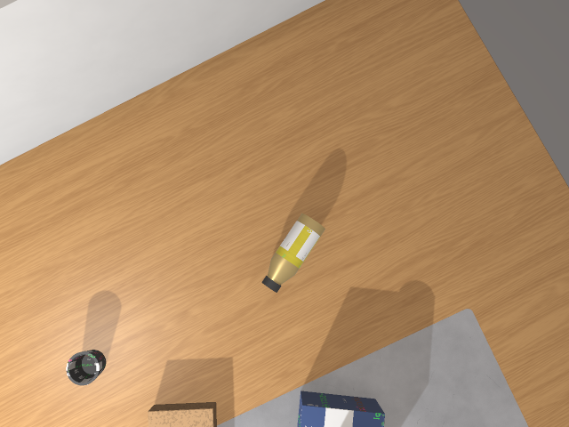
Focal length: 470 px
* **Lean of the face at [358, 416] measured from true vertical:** 89 degrees
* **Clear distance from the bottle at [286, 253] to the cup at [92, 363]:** 28.0 cm
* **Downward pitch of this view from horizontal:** 85 degrees
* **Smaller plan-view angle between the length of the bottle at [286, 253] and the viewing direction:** 34 degrees
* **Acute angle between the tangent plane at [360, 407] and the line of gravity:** 1 degree
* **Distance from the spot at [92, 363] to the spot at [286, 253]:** 36.3 cm
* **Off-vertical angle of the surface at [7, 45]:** 0 degrees
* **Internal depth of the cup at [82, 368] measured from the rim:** 3.7 cm
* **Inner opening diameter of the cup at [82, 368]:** 4.3 cm
